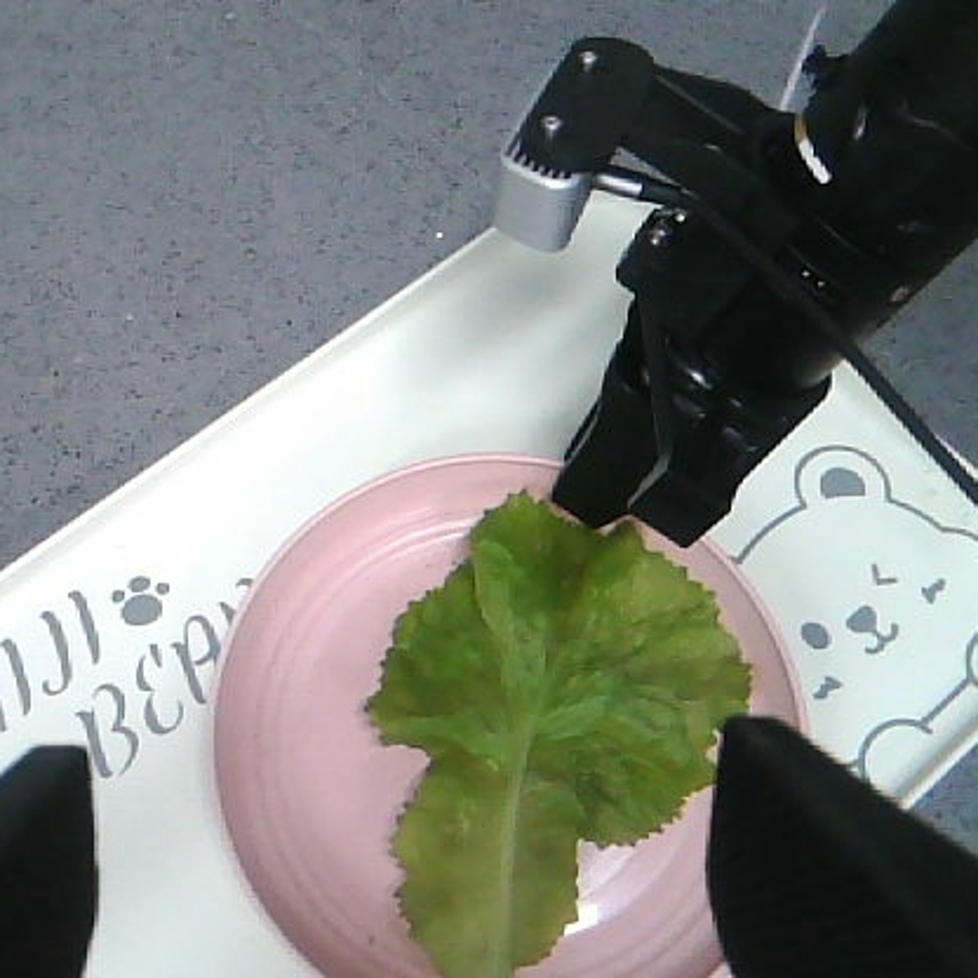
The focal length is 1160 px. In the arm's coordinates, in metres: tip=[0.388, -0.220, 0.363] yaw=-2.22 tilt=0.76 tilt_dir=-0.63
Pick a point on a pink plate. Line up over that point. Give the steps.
Pink plate: at (313, 788)
Where the gripper would land: (397, 932)
Gap right in the picture ≈ -0.029 m
Gap up in the picture ≈ 0.047 m
Picture right, in the arm's axes = (cos(yaw), sin(yaw)) = (cos(-2.22), sin(-2.22)) = (-0.605, -0.797)
Picture up, in the arm's axes = (-sin(yaw), cos(yaw)) = (0.797, -0.605)
Move = gap right × picture right + gap up × picture up = -0.029 × (-0.605, -0.797) + 0.047 × (0.797, -0.605) = (0.055, -0.005) m
New position = tip + move = (0.388, -0.220) + (0.055, -0.005) = (0.443, -0.225) m
Length of the move = √(0.055² + (-0.005)²) = 0.055 m
Already lined up (within 0.02 m)? 0.055 ≥ 0.02, so no
